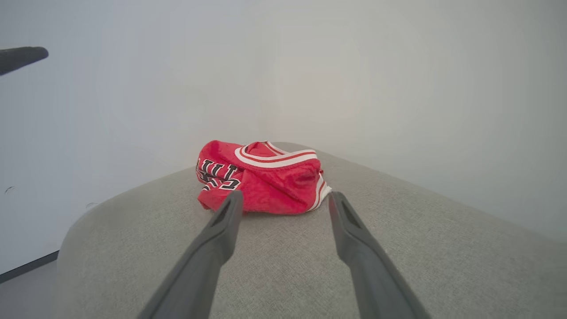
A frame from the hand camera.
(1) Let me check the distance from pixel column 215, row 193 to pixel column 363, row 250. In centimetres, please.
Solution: 22.8 cm
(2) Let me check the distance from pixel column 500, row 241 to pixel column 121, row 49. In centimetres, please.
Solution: 102.0 cm
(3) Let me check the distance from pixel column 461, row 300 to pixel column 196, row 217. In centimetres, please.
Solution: 31.2 cm
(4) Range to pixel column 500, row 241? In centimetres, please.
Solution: 24.7 cm
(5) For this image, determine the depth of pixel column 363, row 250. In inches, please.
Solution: 3.0 in
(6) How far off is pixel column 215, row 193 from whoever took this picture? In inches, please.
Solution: 10.8 in
